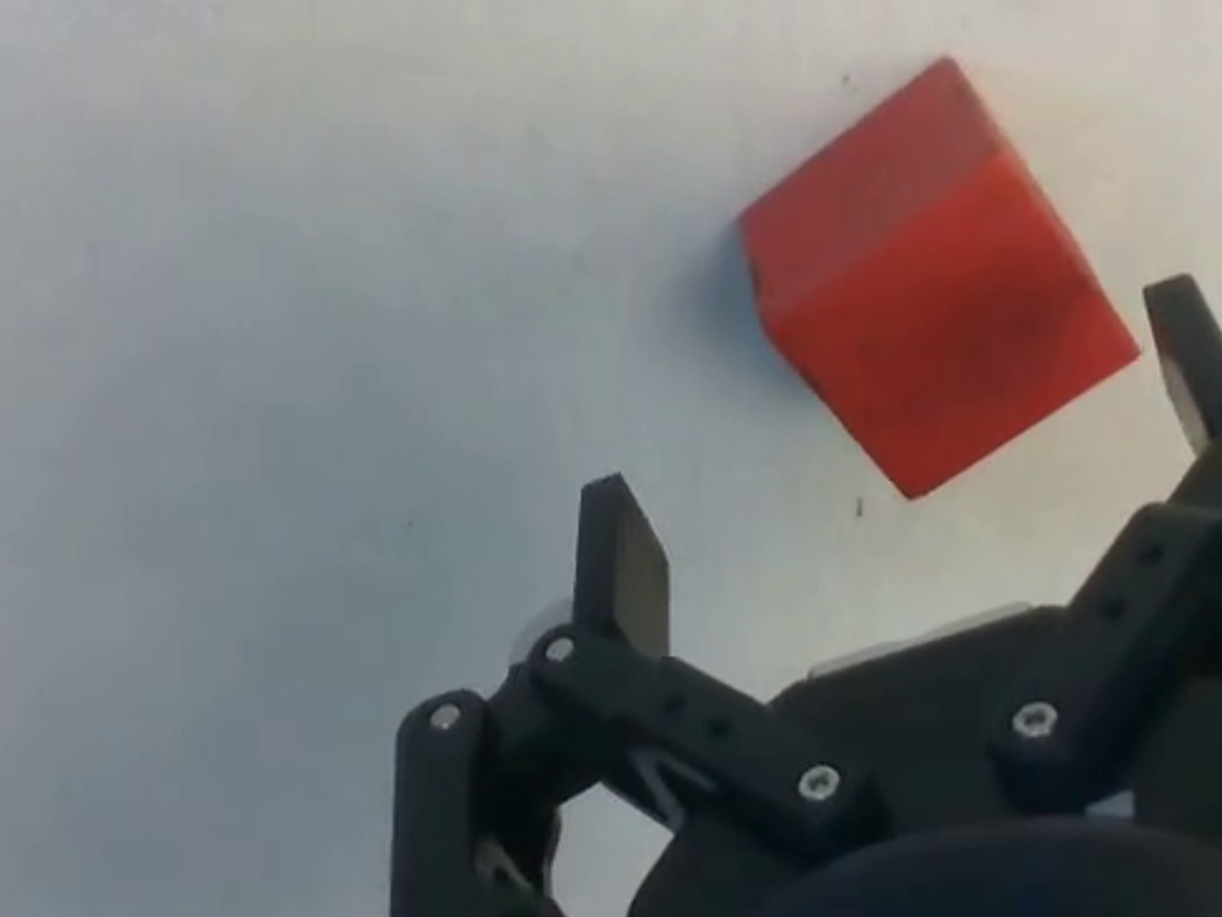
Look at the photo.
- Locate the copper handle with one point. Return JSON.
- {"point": null}
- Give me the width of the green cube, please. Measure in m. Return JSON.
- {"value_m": null}
